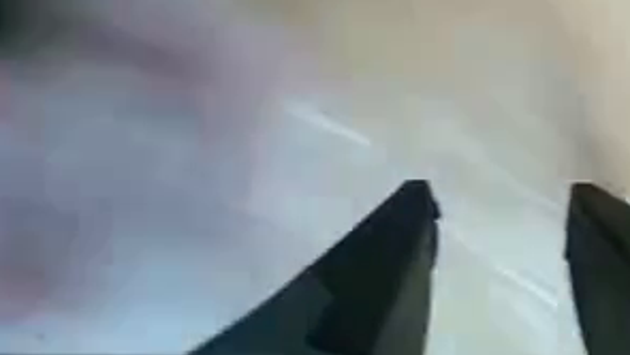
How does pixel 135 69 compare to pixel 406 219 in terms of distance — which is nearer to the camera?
pixel 406 219

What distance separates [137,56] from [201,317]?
0.10m

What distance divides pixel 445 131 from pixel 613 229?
0.583ft

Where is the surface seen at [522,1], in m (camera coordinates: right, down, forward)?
(0.078, -0.067, 0.251)

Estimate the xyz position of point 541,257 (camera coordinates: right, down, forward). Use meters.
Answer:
(0.088, 0.032, 0.262)

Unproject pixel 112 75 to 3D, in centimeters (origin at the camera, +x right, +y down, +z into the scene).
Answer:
(-6.9, -3.6, 25.9)

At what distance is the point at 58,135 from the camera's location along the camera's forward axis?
0.26 metres

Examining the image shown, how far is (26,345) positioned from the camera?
0.27 m

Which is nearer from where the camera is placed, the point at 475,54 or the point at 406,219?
the point at 406,219

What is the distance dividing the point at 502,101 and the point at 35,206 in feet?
0.56

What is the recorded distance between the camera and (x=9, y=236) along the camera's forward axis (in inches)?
10.45

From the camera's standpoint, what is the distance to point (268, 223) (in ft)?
0.86

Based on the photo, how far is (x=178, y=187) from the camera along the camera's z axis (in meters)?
0.26

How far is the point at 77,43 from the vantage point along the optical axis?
0.26 m

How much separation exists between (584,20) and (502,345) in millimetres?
130

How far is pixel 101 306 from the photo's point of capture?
268 mm

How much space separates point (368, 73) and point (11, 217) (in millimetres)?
132

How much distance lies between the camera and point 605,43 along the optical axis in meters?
0.25

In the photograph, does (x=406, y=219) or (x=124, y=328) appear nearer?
(x=406, y=219)

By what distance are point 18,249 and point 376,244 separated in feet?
0.70

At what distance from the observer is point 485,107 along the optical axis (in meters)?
0.26
